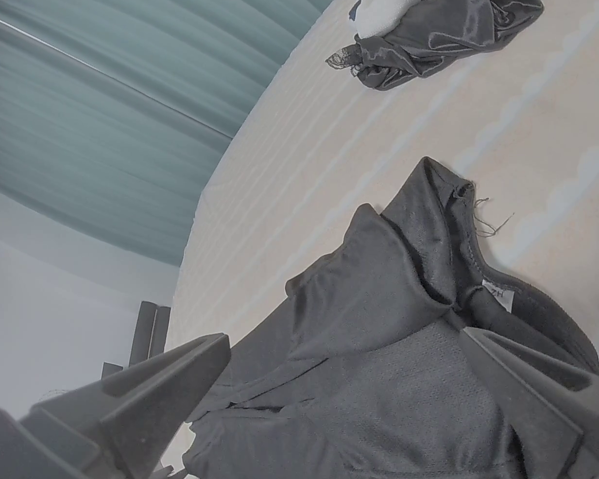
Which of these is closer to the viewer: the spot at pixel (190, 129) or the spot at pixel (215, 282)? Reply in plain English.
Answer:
the spot at pixel (215, 282)
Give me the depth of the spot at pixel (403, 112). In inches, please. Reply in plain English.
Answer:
Depth: 9.3 inches.
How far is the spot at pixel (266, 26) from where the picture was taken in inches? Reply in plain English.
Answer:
44.7 inches or so.
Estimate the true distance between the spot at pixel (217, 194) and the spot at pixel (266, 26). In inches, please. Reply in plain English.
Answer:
39.6 inches
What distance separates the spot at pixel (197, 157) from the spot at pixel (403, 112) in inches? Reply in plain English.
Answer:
It's about 70.7 inches.
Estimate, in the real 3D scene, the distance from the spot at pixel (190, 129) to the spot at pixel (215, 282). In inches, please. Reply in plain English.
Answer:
About 53.7 inches.
